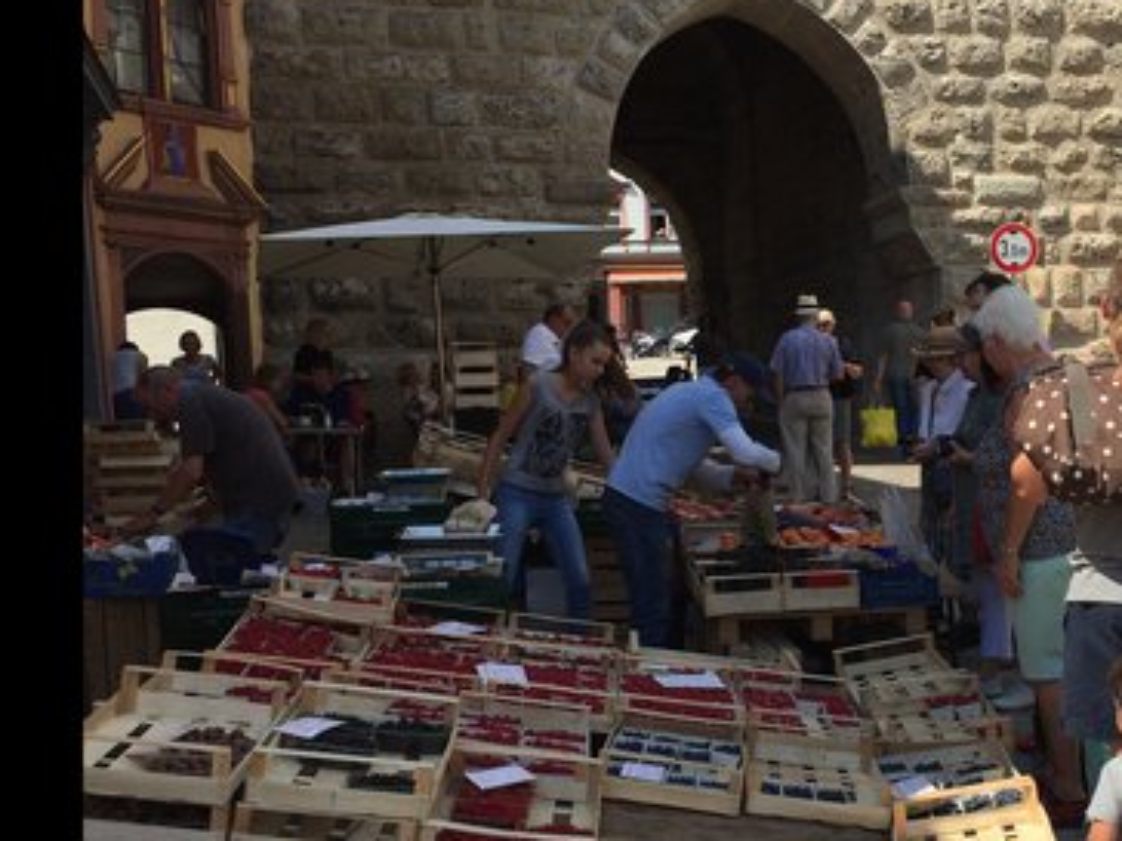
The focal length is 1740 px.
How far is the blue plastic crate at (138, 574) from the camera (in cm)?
653.9
